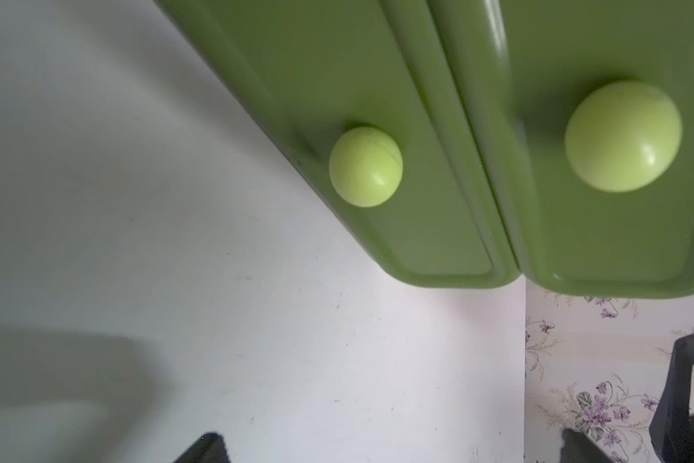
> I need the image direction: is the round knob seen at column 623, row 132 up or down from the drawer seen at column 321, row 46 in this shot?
Down.
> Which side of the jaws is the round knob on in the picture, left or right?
Right.
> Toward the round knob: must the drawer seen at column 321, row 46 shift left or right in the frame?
Right.
